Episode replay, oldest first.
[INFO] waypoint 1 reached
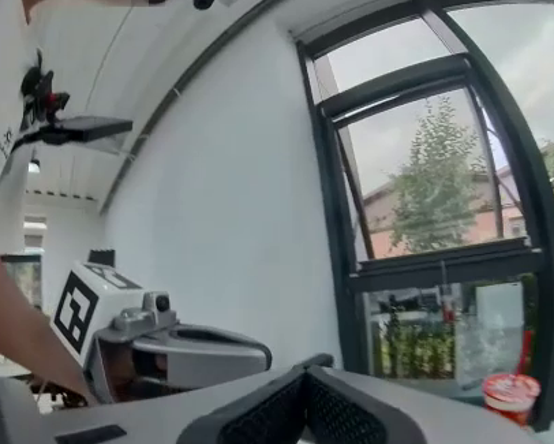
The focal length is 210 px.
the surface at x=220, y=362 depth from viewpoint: 0.122 metres
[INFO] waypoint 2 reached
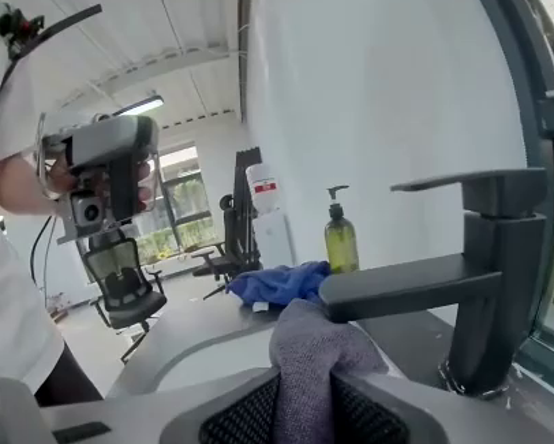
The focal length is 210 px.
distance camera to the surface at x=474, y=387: 0.085 metres
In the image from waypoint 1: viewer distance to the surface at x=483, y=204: 0.553 metres
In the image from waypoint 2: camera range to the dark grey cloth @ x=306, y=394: 0.078 metres
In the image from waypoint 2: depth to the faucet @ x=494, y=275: 0.075 metres
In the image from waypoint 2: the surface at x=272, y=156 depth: 1.896 metres
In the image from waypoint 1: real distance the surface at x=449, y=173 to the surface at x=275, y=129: 0.698 metres
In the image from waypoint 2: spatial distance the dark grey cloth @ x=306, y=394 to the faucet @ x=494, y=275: 0.123 metres
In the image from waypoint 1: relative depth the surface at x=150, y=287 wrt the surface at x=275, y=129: 0.552 metres
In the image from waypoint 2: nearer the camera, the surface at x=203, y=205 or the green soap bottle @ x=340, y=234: The green soap bottle @ x=340, y=234
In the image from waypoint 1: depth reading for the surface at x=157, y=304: 0.180 metres
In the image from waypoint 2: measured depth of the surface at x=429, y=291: 0.087 metres
